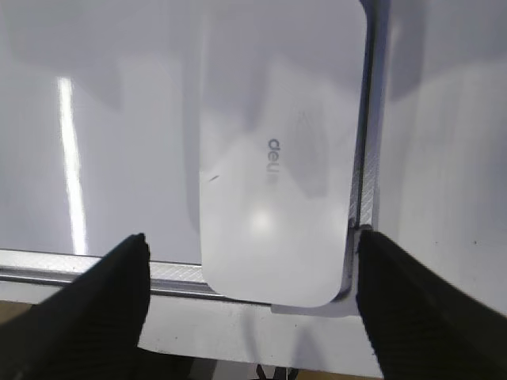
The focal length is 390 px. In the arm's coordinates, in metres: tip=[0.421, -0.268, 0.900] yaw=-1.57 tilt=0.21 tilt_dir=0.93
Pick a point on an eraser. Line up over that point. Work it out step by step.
Eraser: pixel (277, 151)
Spot straight below the gripper: (266, 207)
Offset right in the picture ≈ 0.004 m
Offset up in the picture ≈ 0.024 m
Picture right, in the arm's axes = (cos(yaw), sin(yaw)) = (cos(-1.57), sin(-1.57)) = (0.001, -1.000)
Picture up, in the arm's axes = (-sin(yaw), cos(yaw)) = (1.000, 0.001)
Move = offset right × picture right + offset up × picture up = 0.004 × (0.001, -1.000) + 0.024 × (1.000, 0.001) = (0.024, -0.004) m
Target = tip + move = (0.421, -0.268) + (0.024, -0.004) = (0.445, -0.272) m
Distance to move = √(0.024² + (-0.004)²) = 0.024 m
Lined up already (within 0.02 m)? 0.024 ≥ 0.02, so no
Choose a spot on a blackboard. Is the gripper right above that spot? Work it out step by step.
Blackboard: pixel (104, 119)
Spot straight below the gripper: (266, 207)
Offset right in the picture ≈ -0.089 m
Offset up in the picture ≈ 0.028 m
Picture right, in the arm's axes = (cos(yaw), sin(yaw)) = (cos(-1.57), sin(-1.57)) = (0.001, -1.000)
Picture up, in the arm's axes = (-sin(yaw), cos(yaw)) = (1.000, 0.001)
Move = offset right × picture right + offset up × picture up = -0.089 × (0.001, -1.000) + 0.028 × (1.000, 0.001) = (0.028, 0.089) m
Target = tip + move = (0.421, -0.268) + (0.028, 0.089) = (0.449, -0.179) m
Distance to move = √(0.028² + 0.089²) = 0.093 m
Lined up (within 0.02 m)? 0.093 ≥ 0.02, so no
